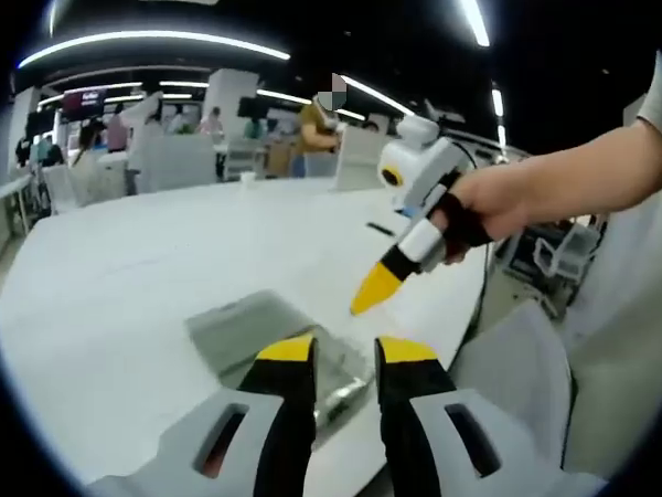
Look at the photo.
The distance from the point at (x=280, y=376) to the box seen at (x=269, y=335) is 10.3 inches.
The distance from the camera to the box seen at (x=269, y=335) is 12.4 inches.
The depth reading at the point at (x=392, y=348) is 3.7 inches.
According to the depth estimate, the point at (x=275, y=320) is 13.6 inches from the camera.
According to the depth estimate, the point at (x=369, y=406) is 10.0 inches from the camera.
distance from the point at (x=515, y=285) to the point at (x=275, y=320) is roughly 109.5 inches
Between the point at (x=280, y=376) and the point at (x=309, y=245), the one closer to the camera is the point at (x=280, y=376).
